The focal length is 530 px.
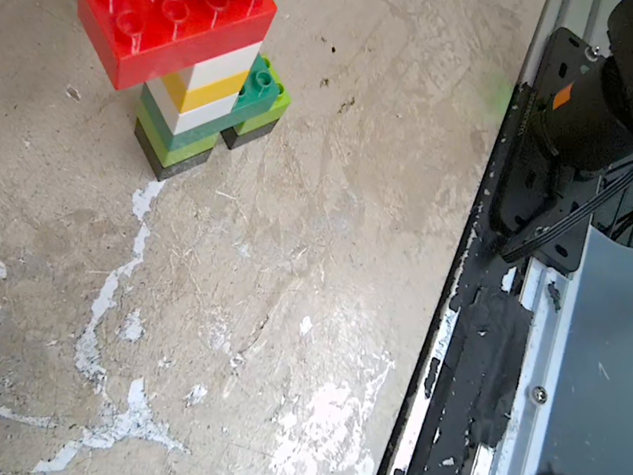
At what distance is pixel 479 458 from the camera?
12.95 inches

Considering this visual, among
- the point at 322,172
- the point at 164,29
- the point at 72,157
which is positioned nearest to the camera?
the point at 164,29

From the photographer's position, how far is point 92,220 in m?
0.27

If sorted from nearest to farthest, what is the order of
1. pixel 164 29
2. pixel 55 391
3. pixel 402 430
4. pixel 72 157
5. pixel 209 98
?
pixel 164 29, pixel 209 98, pixel 55 391, pixel 72 157, pixel 402 430

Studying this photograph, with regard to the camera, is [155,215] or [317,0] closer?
[155,215]

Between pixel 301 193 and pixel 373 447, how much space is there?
0.14m

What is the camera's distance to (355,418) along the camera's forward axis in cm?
30.5

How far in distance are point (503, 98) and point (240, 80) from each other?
0.880ft

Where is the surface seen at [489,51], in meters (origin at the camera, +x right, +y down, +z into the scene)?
(0.138, -0.142, 0.431)

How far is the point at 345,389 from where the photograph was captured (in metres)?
0.31

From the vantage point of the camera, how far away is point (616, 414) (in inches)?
14.79

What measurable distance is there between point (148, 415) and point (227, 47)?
17.2 centimetres

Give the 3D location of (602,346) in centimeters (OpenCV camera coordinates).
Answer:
(19.6, 7.0, 38.7)

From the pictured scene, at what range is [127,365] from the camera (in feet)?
0.86

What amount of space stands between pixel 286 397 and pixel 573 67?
349mm

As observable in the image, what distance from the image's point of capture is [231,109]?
253 mm

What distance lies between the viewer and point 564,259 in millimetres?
385

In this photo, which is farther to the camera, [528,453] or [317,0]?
[317,0]

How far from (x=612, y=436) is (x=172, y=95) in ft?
1.13

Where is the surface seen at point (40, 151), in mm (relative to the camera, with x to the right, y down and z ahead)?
(-150, -44, 272)

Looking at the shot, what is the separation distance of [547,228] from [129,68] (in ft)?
1.03

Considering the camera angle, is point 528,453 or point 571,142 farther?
point 571,142

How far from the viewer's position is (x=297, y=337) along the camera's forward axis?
0.30m
